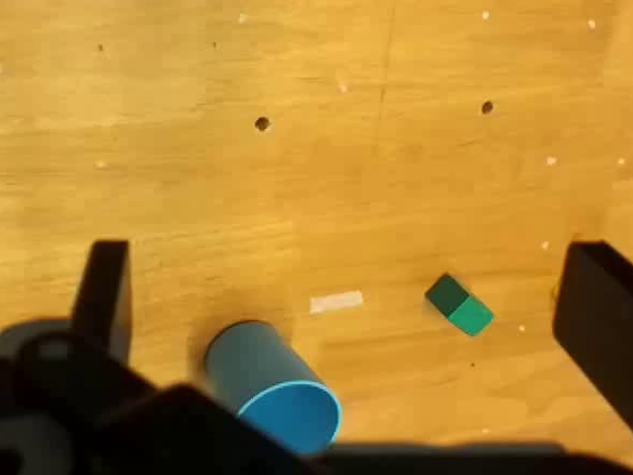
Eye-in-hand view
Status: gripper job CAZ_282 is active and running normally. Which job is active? CAZ_282
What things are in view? A blue cup, a green block and a strip of pale tape are on a wooden table, with dark gripper fingers at the edges.
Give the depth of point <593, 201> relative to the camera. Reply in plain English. Around 61 centimeters.
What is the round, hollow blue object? A cup
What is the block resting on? The block is on the wooden table.
